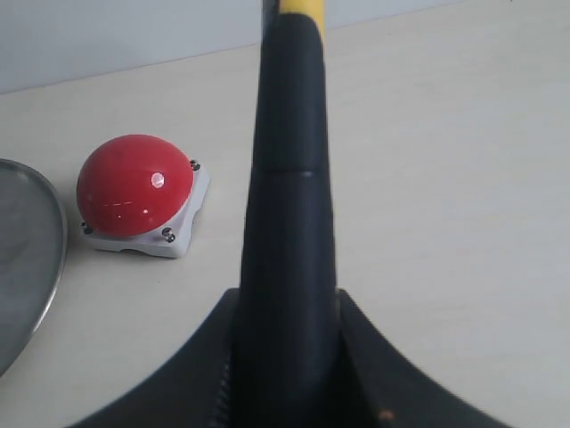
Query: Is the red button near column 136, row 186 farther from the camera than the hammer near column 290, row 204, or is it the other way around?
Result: Farther: the red button
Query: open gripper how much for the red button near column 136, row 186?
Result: It measures about 0.097 m.
